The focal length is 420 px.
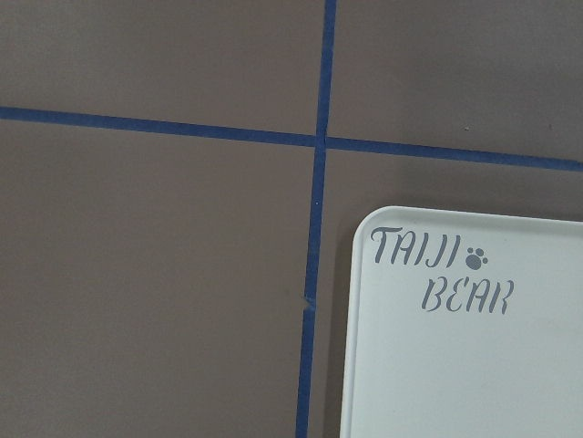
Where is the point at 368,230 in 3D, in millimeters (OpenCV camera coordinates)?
(64, 8, 356)

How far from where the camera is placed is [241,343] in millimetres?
347

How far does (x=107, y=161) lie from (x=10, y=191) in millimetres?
79

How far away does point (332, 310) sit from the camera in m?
0.35

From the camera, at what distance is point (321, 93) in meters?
0.36

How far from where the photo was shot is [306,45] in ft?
1.18

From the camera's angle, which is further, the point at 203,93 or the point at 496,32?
the point at 496,32

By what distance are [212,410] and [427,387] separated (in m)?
0.18

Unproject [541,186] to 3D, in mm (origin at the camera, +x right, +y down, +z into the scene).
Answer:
(222, -31, 375)

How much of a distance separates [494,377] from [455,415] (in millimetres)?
46

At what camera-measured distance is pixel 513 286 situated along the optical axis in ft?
1.21

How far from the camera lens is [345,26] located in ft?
1.20

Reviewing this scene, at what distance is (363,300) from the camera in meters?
0.35

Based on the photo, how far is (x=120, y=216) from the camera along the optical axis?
1.123 ft

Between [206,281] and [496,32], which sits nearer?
[206,281]

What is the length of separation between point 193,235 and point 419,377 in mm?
222

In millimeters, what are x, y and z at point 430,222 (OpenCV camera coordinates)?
(118, 1, 362)

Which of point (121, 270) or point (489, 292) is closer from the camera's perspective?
point (121, 270)

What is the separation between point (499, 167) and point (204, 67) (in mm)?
268

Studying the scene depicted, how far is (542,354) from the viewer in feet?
1.21

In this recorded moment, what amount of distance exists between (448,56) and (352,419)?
0.32m
